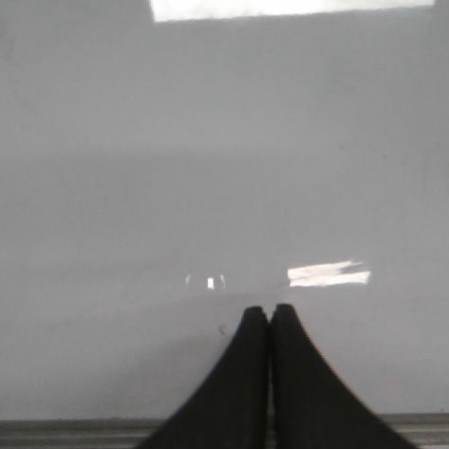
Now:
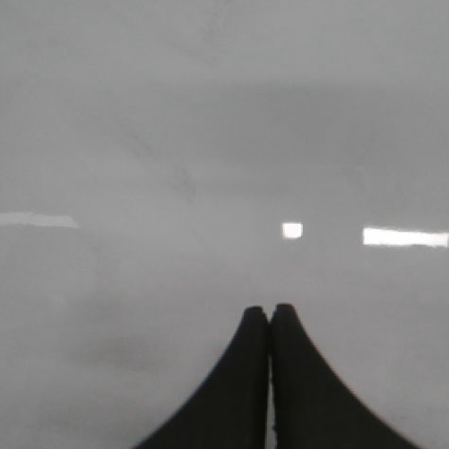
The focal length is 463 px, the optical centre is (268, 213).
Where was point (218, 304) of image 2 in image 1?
[56, 181]
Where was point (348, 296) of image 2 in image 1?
[210, 156]
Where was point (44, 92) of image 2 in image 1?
out of view
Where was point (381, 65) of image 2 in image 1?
out of view
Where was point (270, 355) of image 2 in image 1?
on the gripper
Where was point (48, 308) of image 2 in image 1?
out of view
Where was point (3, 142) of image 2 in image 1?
out of view
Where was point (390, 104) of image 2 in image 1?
out of view
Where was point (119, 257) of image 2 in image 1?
out of view
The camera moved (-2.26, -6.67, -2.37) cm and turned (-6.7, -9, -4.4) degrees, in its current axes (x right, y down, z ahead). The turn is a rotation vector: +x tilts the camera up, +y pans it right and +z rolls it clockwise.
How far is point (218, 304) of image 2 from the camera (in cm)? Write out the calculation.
In image 1: (56, 181)
Lens distortion: small
With the camera's turn undone = (56, 181) rotated by (6.7, 9, 4.4) degrees = (141, 116)
Disparity in y = 116 − 304 = -188 px
Pixels from centre = 116 − 213 = -97 px
Depth = (focal length × move down − pixels from centre × move ahead) / disparity = (463 × (-6.67) − (-97) × (-2.37)) / (-188) = (-3088.21 − 229.89) / (-188) = -3318.1 / (-188) = 17.6 cm
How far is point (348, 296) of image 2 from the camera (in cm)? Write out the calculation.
In image 1: (210, 156)
Lens distortion: small
With the camera's turn undone = (210, 156) rotated by (6.7, 9, 4.4) degrees = (289, 99)
Disparity in y = 99 − 296 = -197 px
Pixels from centre = 99 − 213 = -114 px
Depth = (focal length × move down − pixels from centre × move ahead) / disparity = (463 × (-6.67) − (-114) × (-2.37)) / (-197) = (-3088.21 − 270.18) / (-197) = -3358.39 / (-197) = 17.0 cm
